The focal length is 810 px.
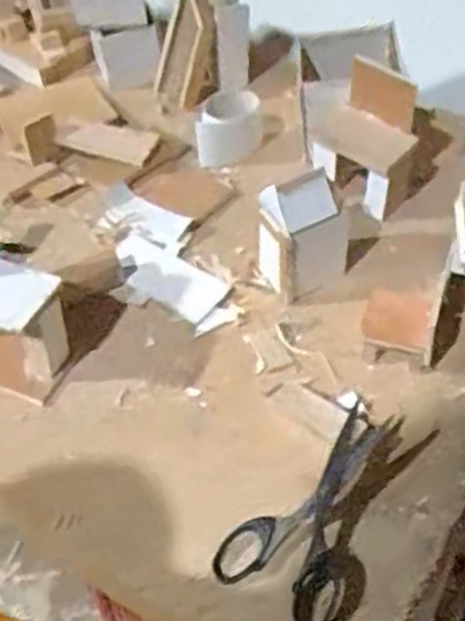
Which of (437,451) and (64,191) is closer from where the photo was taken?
(437,451)

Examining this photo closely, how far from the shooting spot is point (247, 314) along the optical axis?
0.627 metres

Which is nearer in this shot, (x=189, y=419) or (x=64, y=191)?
(x=189, y=419)

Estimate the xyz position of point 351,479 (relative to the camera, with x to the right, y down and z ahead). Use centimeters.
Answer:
(7.8, 11.0, 51.8)

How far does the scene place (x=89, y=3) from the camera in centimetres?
76.0

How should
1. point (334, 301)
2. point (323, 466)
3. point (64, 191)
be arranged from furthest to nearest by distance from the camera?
point (64, 191) → point (334, 301) → point (323, 466)

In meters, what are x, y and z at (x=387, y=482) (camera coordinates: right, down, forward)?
(0.104, 0.115, 0.527)

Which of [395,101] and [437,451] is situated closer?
[437,451]

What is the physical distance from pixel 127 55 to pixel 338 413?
1.416 ft

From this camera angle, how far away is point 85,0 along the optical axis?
756 millimetres

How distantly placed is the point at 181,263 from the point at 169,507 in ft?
0.704

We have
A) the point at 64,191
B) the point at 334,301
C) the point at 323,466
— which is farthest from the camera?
the point at 64,191

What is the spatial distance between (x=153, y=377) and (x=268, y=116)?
31.2 cm

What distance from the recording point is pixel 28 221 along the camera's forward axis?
704mm

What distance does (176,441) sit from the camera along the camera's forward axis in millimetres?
559

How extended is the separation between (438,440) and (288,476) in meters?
0.109

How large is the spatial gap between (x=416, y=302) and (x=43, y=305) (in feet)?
0.864

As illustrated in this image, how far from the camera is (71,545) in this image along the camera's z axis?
53.3 centimetres

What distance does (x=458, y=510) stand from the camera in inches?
20.31

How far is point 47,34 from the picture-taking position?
0.795m

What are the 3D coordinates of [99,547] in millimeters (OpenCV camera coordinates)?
(-86, 155, 527)

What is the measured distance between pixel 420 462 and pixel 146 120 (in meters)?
0.421

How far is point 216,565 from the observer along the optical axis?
49.9 centimetres
